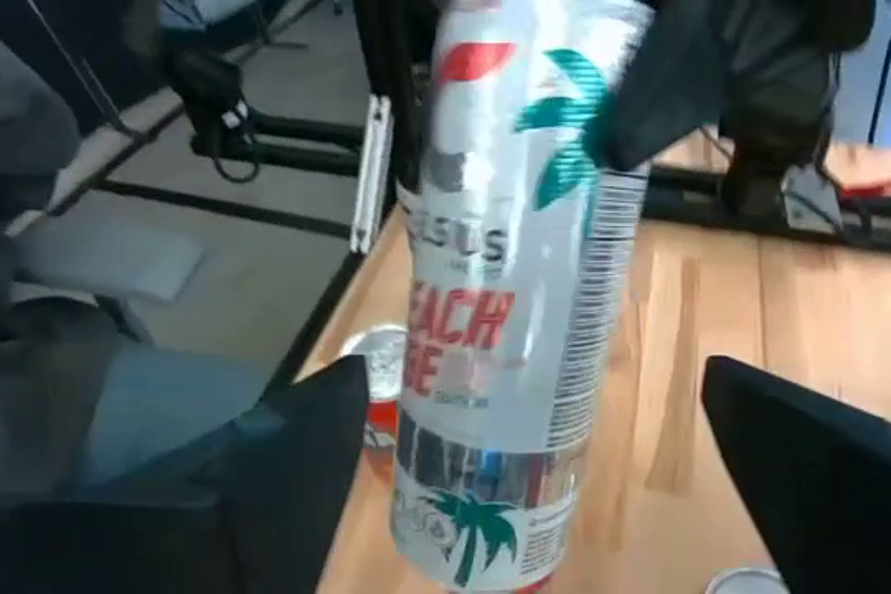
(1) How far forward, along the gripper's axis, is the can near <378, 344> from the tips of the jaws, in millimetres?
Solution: 185 millimetres
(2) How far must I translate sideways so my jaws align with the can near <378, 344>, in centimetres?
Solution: Left: 8.1 centimetres
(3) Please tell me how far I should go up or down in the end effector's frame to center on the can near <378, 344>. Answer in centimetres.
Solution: Down: 8.3 centimetres
